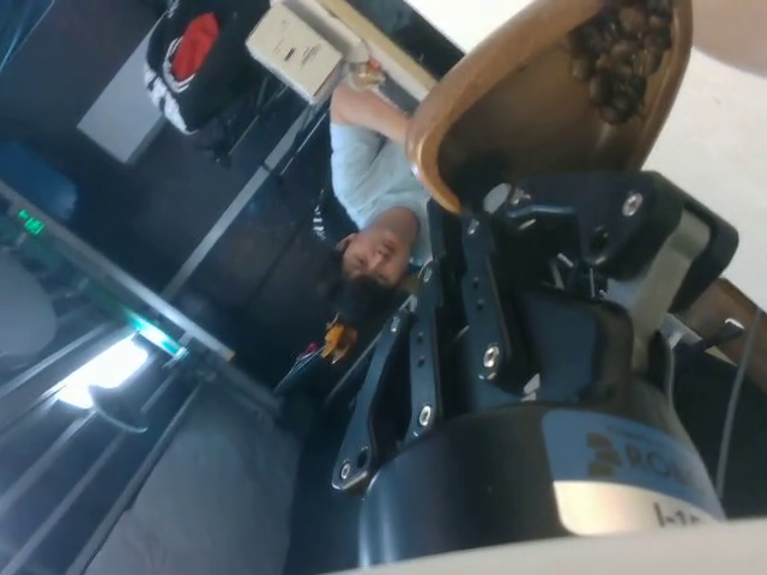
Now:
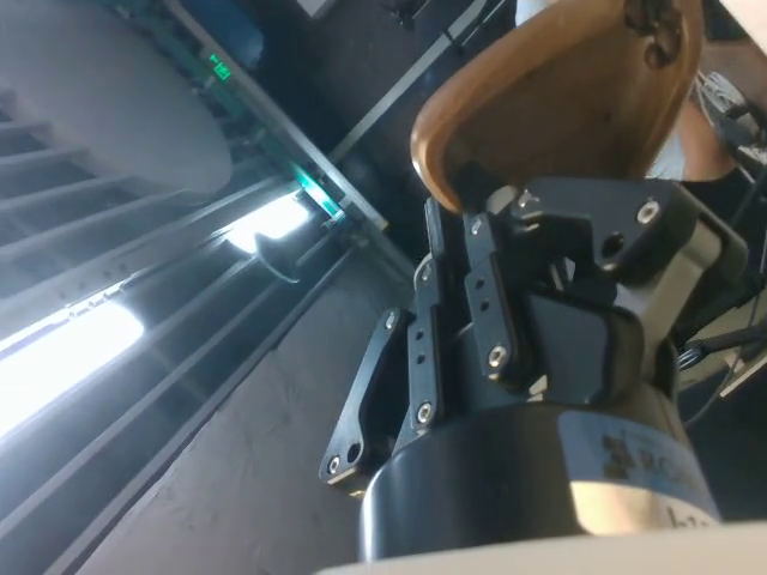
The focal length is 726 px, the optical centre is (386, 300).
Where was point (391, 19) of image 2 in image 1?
[206, 158]
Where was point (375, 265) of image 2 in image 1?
[226, 398]
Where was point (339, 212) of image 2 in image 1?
[181, 350]
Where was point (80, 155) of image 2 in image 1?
out of view
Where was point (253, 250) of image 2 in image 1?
[90, 405]
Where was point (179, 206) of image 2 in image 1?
[0, 372]
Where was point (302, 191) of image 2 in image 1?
[137, 334]
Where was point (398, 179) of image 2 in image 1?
[237, 309]
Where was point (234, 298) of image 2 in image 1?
[75, 461]
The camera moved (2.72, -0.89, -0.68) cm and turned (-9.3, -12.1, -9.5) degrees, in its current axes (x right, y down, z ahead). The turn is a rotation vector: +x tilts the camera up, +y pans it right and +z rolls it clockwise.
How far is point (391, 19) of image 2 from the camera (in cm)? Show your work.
In image 1: (206, 158)
Lens distortion: small
Without the rotation = (206, 158) rotated by (9.3, 12.1, 9.5) degrees = (394, 20)
Shift in x = 394 - 391 = 3 px, too small to triangulate
Depth by eye ≈ 453.4 cm
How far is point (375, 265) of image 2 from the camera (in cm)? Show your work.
In image 1: (226, 398)
Lens distortion: small
Without the rotation = (226, 398) rotated by (9.3, 12.1, 9.5) degrees = (378, 264)
Shift in x = 378 - 375 = 3 px, too small to triangulate
Depth by eye ≈ 515.8 cm
